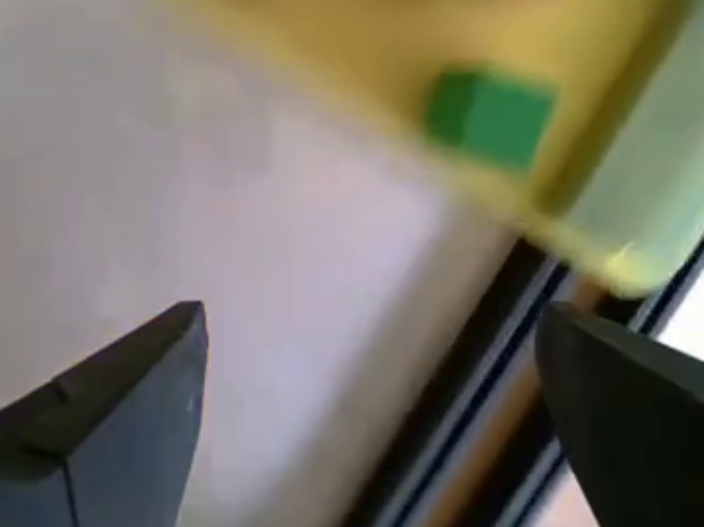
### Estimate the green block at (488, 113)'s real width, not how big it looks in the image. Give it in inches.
1.1

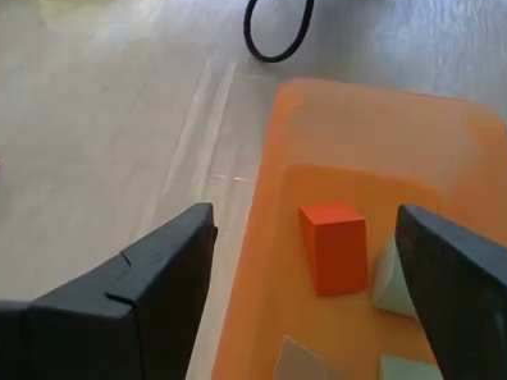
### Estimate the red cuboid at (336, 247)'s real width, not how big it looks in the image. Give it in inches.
1.3

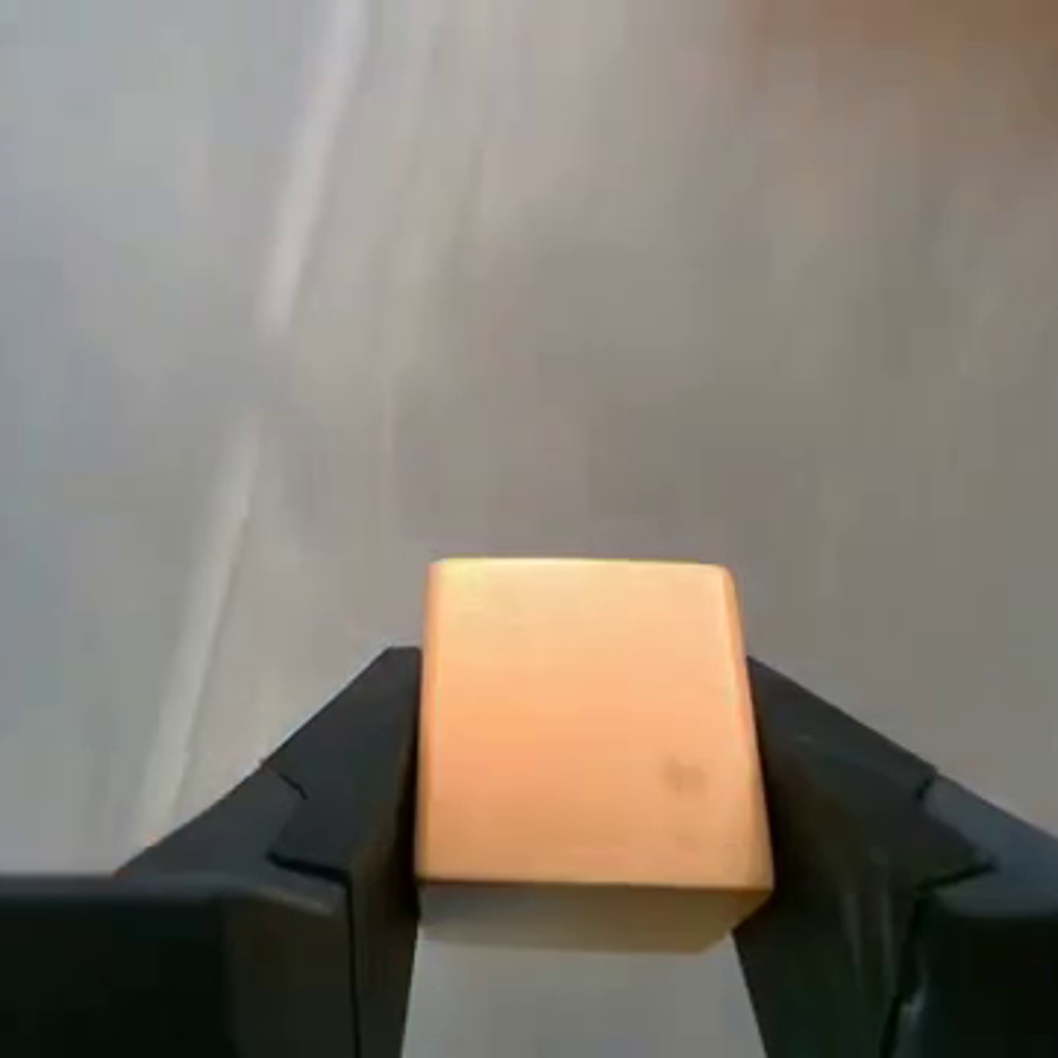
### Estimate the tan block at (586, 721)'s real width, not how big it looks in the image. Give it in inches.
1.2

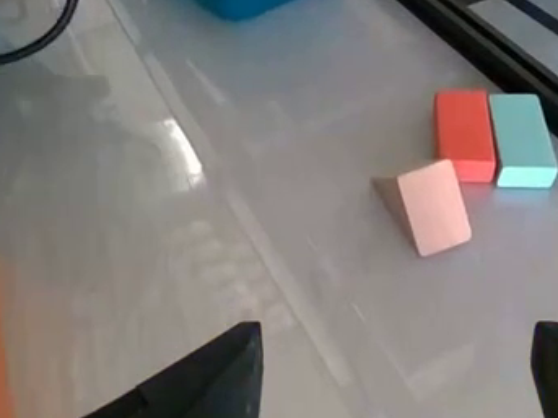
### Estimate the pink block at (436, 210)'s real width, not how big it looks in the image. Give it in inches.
1.4

